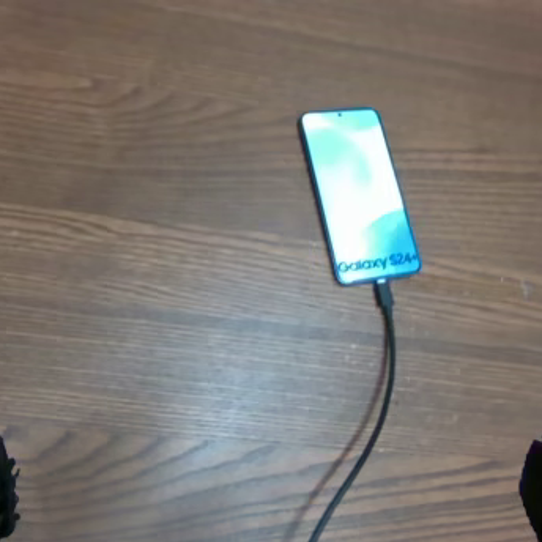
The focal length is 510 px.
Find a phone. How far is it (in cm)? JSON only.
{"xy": [364, 218], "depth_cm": 42.6}
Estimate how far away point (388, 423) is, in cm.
39.0
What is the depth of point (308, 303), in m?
0.405
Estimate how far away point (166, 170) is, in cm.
41.6
